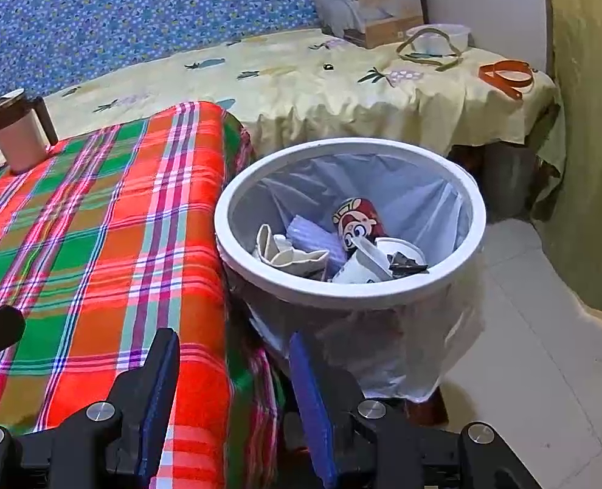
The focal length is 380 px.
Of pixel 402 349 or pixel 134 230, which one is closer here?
pixel 402 349

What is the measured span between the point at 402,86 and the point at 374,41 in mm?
589

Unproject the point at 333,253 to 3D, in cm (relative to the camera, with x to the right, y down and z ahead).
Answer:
(3.6, 1.0, 41.6)

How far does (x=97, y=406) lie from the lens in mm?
71

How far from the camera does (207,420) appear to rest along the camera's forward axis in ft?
0.618

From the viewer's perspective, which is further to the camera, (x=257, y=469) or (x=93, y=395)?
(x=257, y=469)

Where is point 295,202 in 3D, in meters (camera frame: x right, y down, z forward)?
(-0.006, -0.048, 0.428)

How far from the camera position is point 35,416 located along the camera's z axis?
17.2 cm

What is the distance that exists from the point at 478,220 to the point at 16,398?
369 millimetres

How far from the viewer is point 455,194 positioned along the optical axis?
0.339 meters

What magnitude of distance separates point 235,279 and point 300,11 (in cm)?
157.5

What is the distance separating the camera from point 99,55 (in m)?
1.296

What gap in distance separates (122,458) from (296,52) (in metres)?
1.385

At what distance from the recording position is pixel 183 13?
1.316 m

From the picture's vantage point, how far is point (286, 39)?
1396 millimetres

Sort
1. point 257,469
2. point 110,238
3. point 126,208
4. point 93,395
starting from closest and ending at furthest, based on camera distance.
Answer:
point 93,395
point 257,469
point 110,238
point 126,208

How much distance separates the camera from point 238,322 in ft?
0.964

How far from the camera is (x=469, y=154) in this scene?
1.008m

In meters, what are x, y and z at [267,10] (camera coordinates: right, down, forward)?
(-0.100, -1.030, 1.411)

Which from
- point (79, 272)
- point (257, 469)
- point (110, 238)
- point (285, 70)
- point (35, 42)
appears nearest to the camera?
point (257, 469)

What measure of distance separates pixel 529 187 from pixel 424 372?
1.003m

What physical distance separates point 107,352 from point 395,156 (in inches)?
13.43

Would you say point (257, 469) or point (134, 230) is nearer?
point (257, 469)
